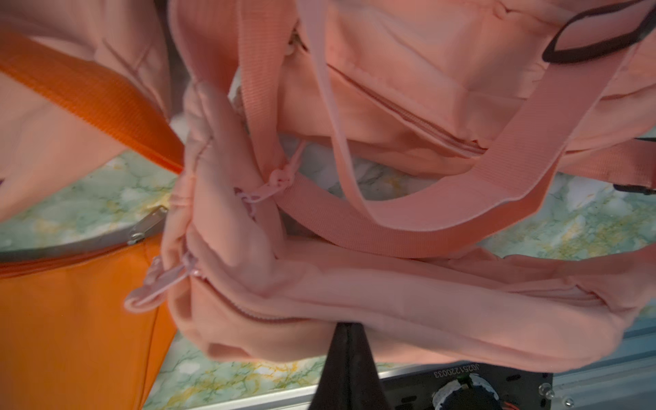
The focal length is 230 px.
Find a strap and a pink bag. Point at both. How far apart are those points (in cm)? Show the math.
Strap: at (92, 91), depth ≈ 11.4 cm
Pink bag: at (422, 76), depth ≈ 12.9 cm
Gap across the image ≈ 17.0 cm
Depth gap = 12.9 - 11.4 = 1.5 cm
Distance = √(gap across the image² + depth gap²) = √(17.0² + 1.5²) = 17.1 cm
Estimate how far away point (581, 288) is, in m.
0.116
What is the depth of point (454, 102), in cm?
13.8
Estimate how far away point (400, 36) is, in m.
0.120
